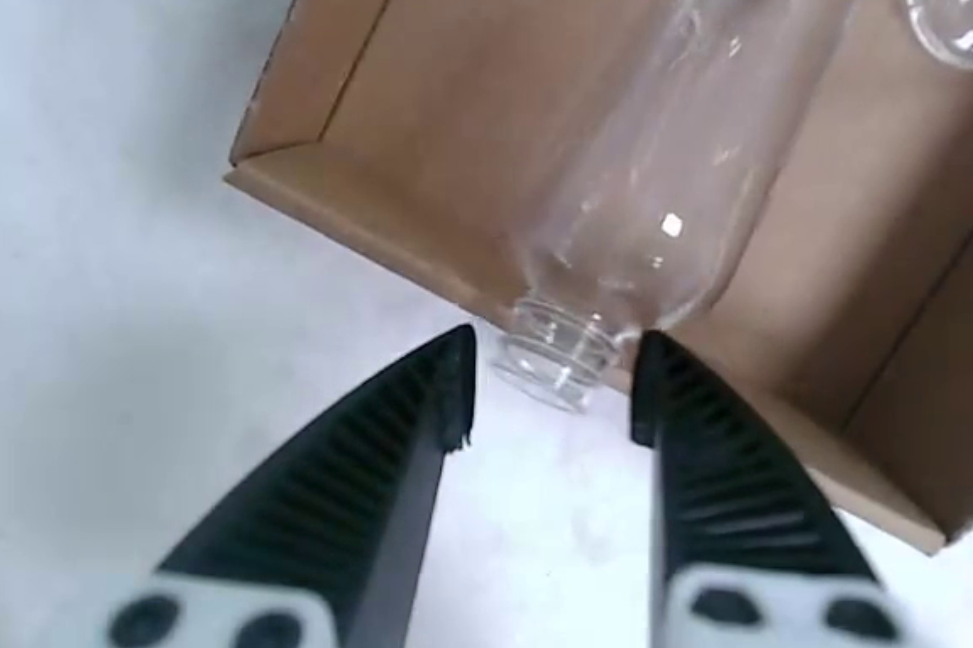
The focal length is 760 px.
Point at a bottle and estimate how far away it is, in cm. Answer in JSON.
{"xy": [635, 241], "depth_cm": 18.4}
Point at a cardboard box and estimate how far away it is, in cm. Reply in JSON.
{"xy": [882, 322], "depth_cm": 19.7}
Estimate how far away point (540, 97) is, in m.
0.192
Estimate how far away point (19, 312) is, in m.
0.203
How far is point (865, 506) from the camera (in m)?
0.152
